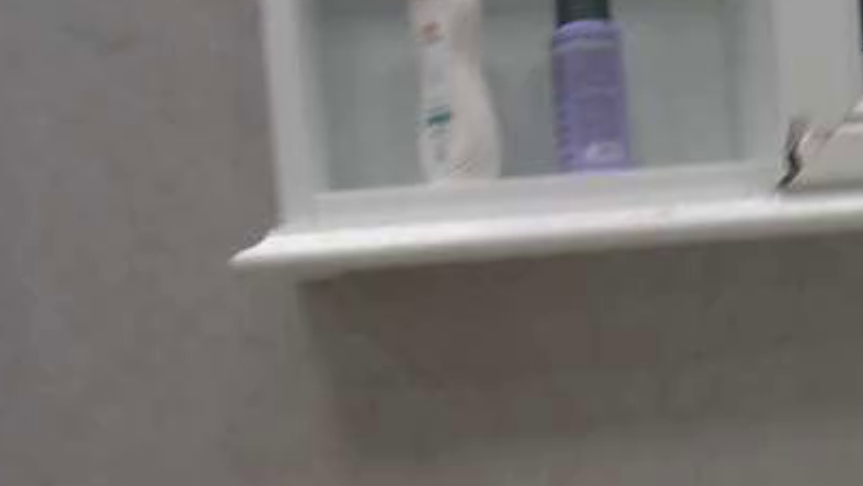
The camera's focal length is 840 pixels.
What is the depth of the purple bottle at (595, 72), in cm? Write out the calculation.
Real span: about 4.3 cm
Edges: (552, 76), (625, 70)
Span in the image = sqrt((625 - 552)^2 + (76 - 70)^2) = 73 px
Depth = focal length * real span / span in the image = 840 * 4.3 / 73 = 49.5 cm
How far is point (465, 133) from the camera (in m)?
0.471
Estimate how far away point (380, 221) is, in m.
0.454
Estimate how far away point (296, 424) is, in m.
0.557
